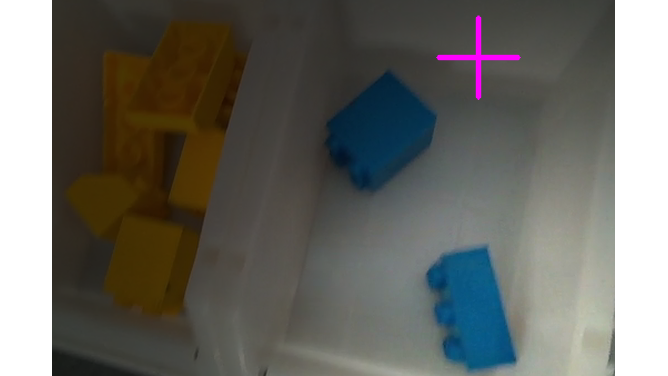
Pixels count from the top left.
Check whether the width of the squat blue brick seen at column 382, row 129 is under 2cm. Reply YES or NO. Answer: NO
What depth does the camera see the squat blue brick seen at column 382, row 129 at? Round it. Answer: 19cm from the camera.
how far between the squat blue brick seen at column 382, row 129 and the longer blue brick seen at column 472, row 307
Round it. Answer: Roughly 9cm.
